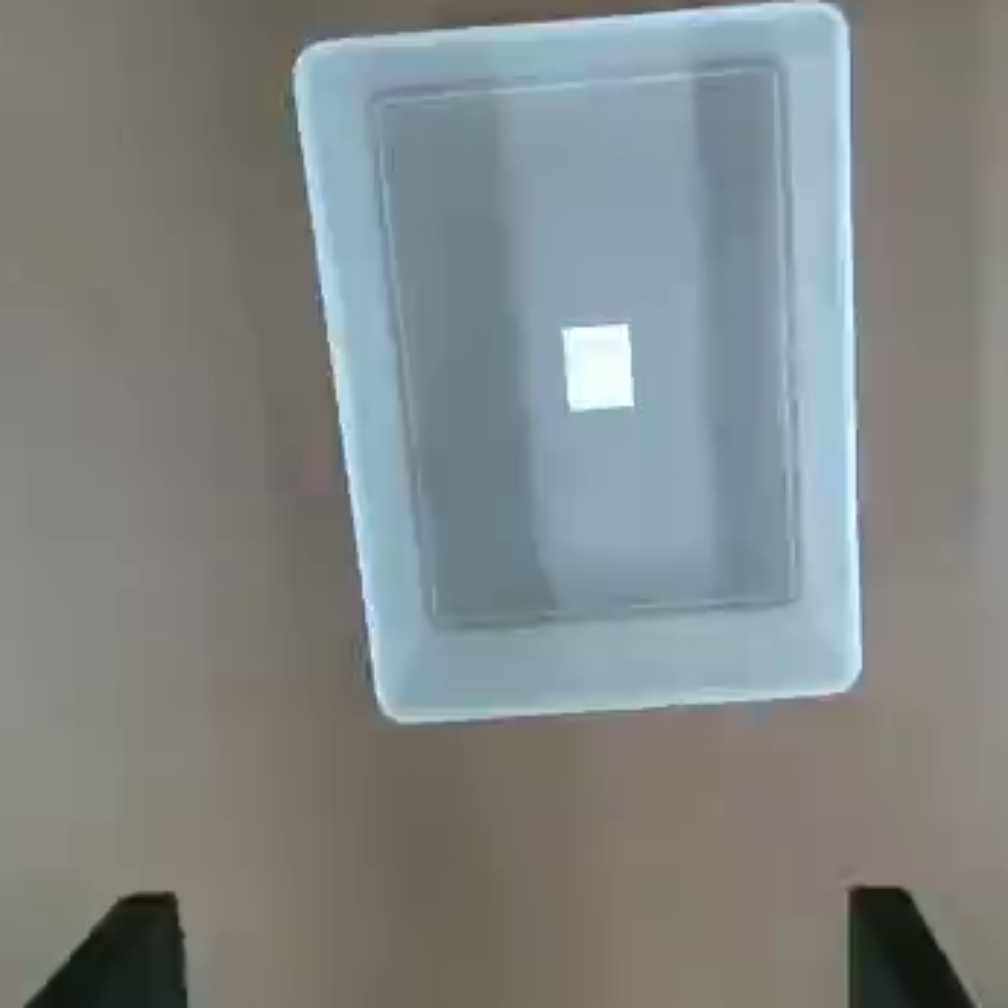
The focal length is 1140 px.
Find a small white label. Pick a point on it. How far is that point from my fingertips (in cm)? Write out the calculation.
Where the fingertips would meet: at (526, 895), depth ≈ 15.6 cm
Small white label: at (600, 372), depth ≈ 61.2 cm
Forward = object depth - fingertip depth = 61.2 - 15.6 = 45.6 cm
Right of the fingertips ≈ 1.5 cm
Down from the fingertips ≈ -12.3 cm
Straight-line distance = sqrt(forward^2 + right^2 + down^2) = sqrt(45.6^2 + 1.5^2 + (-12.3)^2) = 47.3 cm
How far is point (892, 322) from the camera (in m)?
0.601
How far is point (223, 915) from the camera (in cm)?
69.9
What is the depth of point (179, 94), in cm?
57.8
